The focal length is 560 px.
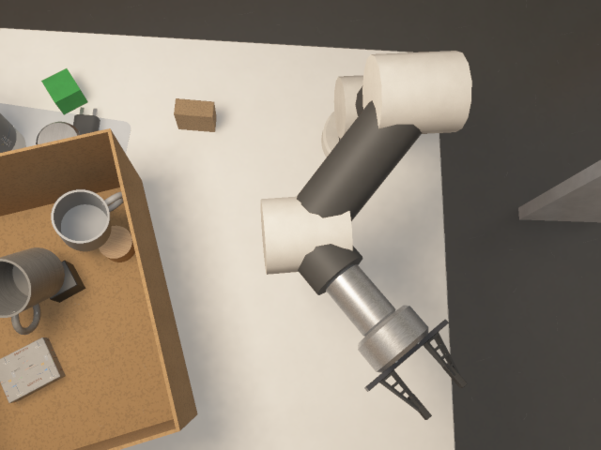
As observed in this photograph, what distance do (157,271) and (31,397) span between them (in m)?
0.279

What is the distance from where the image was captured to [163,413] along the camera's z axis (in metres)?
0.867

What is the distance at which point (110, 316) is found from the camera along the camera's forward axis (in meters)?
0.896

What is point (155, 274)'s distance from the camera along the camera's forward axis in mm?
810

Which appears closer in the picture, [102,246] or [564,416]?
[102,246]

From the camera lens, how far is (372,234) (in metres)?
0.968

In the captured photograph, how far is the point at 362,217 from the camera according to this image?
0.975 meters

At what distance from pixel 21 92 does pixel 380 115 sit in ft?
2.267

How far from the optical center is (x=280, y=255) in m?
0.651

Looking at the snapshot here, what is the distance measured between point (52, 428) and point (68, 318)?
0.167 m

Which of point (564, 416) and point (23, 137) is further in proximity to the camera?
point (564, 416)

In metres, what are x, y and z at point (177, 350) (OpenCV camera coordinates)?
(-0.185, 0.189, 0.838)

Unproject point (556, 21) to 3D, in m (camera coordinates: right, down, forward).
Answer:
(0.940, -0.750, 2.043)

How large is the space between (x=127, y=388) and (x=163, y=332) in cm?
19.4

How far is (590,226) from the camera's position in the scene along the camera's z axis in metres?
1.858

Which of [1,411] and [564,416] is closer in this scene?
[1,411]

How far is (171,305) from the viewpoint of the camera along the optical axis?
0.906 metres

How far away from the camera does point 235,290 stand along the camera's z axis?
0.926 m

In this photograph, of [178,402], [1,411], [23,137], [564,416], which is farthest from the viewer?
[564,416]

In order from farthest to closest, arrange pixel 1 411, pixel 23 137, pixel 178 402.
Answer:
pixel 23 137 > pixel 1 411 > pixel 178 402

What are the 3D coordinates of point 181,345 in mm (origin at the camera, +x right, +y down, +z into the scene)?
(-192, 195, 897)

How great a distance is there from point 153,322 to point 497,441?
1.353 m

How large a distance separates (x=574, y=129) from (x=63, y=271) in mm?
1759
